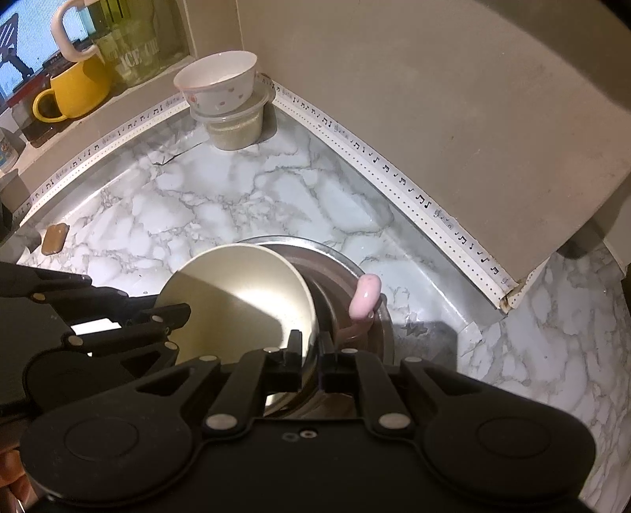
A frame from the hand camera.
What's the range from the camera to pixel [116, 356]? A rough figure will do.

About 10 cm

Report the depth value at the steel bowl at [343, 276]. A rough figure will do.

About 23 cm

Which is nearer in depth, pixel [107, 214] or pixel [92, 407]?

Pixel [92, 407]

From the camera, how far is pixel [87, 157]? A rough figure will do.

About 34 cm

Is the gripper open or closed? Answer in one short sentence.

The gripper is mostly closed, with a small gap between its fingertips.

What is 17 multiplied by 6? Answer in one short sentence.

17 multiplied by 6 is 102.

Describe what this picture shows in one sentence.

A black gripper reaches over a cream bowl stacked with metal cookware on a marble-patterned counter, with a small patterned bowl in the corner and a mug and pitcher on a ledge.

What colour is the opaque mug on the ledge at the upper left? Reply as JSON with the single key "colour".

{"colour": "yellow"}

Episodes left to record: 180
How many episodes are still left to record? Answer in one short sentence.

There are 180 episodes left to record.

